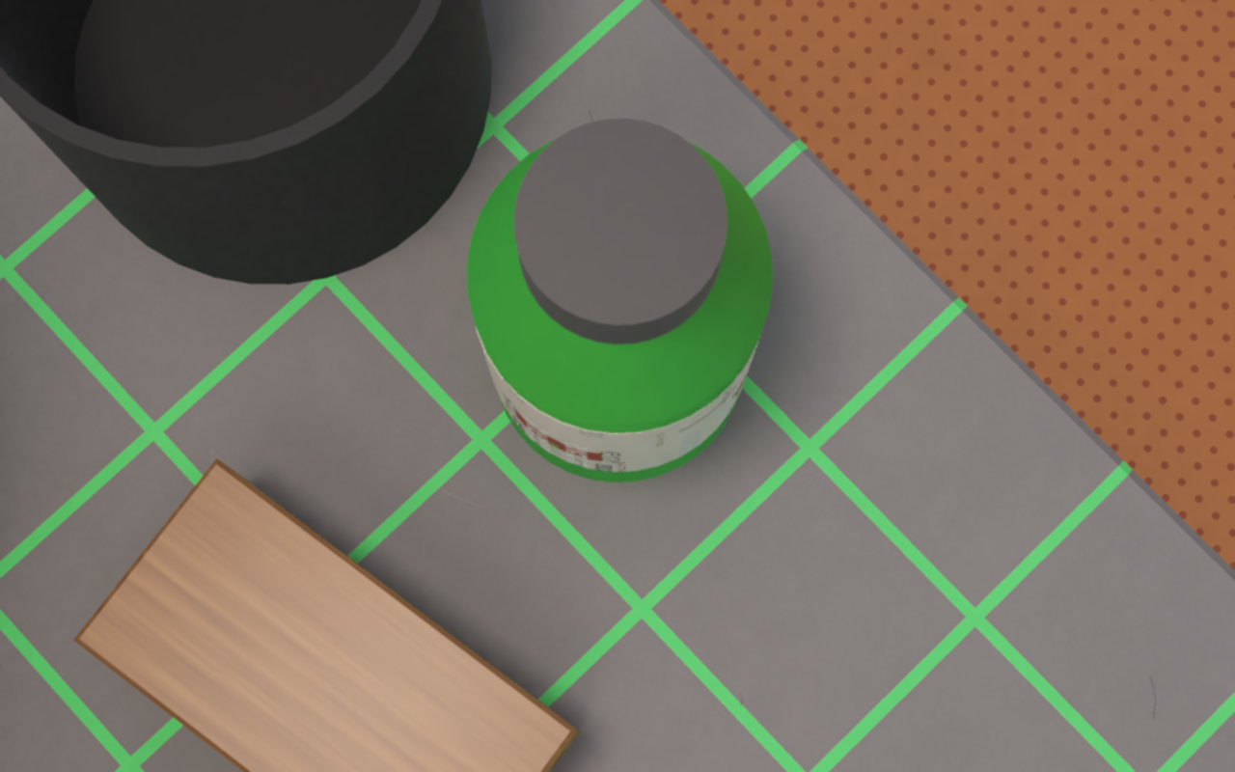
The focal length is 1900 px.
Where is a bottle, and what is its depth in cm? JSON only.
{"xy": [618, 297], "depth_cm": 26.4}
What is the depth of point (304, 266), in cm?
35.3
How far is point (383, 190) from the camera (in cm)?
33.1
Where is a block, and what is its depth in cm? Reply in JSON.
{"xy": [305, 652], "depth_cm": 31.9}
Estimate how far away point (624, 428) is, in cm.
29.6
